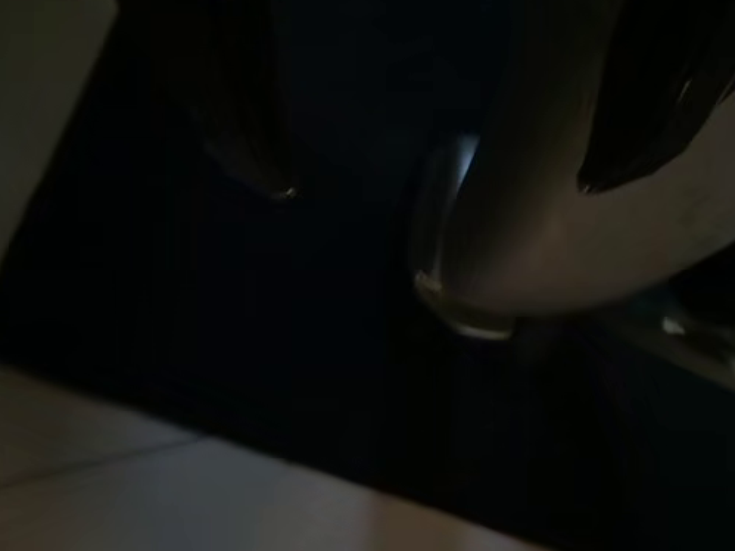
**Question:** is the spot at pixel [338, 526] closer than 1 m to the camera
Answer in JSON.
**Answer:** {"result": true}

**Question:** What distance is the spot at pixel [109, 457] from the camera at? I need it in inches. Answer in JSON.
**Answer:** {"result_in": 22.9}

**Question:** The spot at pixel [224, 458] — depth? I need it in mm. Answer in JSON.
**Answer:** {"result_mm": 595}

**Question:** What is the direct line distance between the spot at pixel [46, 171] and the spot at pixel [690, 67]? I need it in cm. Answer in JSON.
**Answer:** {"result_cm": 66.8}

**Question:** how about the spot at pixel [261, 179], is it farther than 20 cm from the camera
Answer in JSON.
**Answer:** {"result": false}

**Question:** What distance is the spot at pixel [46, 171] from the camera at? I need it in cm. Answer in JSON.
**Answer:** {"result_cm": 61.7}

